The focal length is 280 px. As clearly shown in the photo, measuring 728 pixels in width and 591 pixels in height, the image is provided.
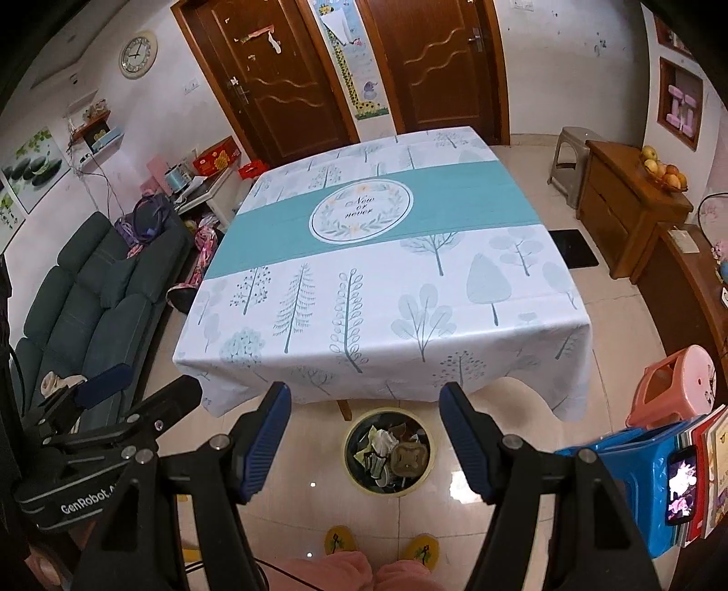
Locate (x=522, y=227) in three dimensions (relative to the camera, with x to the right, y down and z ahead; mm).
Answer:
(246, -134, 371)

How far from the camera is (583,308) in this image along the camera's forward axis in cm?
27.2

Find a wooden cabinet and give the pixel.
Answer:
(633, 205)

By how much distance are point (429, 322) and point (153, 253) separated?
191.8 centimetres

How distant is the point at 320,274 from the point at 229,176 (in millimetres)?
1987

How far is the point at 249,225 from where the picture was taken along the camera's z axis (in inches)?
23.50

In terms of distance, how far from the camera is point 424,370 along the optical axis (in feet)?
1.18

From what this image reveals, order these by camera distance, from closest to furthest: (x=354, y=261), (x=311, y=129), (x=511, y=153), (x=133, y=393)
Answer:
(x=354, y=261) → (x=133, y=393) → (x=511, y=153) → (x=311, y=129)

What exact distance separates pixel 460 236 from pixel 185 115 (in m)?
2.49

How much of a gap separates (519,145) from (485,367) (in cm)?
230.3

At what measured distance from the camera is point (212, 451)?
7.3 centimetres

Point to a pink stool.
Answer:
(674, 387)

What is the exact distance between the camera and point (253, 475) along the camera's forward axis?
0.245 feet

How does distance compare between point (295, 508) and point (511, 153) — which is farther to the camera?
point (511, 153)

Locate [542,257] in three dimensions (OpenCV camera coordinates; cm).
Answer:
(25.1, -7.9, 33.1)

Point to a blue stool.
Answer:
(637, 473)

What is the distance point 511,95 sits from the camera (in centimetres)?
142.5

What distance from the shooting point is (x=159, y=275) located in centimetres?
142.5

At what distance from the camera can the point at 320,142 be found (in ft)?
6.73

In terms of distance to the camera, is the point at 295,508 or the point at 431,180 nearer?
the point at 431,180
